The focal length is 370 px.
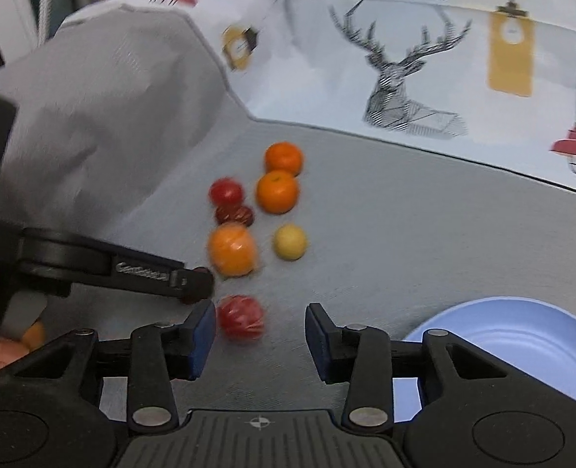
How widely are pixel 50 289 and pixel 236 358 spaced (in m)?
0.127

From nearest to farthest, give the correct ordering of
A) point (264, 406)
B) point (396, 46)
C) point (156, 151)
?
1. point (264, 406)
2. point (156, 151)
3. point (396, 46)

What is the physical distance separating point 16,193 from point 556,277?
1.425 feet

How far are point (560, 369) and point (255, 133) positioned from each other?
0.383 metres

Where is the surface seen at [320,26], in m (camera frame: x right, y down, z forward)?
(0.050, -0.290, 0.456)

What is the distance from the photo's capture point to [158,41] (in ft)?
1.063

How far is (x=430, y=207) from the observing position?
30.9 centimetres

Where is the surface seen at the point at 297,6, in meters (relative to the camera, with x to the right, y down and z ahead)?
(0.019, -0.325, 0.453)

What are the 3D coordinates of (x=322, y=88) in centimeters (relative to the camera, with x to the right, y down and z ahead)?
(4.8, -19.2, 46.0)

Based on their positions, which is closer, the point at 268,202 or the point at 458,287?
the point at 458,287

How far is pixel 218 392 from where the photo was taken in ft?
0.701

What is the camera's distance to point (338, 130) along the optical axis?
0.407 m

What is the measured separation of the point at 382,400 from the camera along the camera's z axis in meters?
0.064

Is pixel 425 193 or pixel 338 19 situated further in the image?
pixel 338 19

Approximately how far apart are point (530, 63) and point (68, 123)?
50.9cm

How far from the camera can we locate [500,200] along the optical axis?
1.004ft

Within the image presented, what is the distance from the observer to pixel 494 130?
36.9 centimetres

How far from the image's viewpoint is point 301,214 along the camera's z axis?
0.320 m

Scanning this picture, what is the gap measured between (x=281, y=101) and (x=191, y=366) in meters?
0.415

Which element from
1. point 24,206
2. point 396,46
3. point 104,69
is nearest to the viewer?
point 24,206

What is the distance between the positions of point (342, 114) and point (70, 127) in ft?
0.998

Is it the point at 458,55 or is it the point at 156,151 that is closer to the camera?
the point at 156,151

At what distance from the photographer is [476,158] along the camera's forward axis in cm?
34.9
